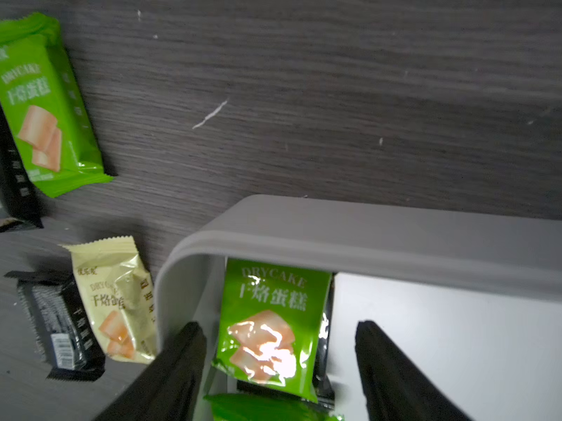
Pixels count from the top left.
Query: What gripper opening do I need for the green packet near [24, 53]?
Result: Close to 1.7 in.
Query: The green packet near [24, 53] — depth?
Result: I'd estimate 4.5 in.
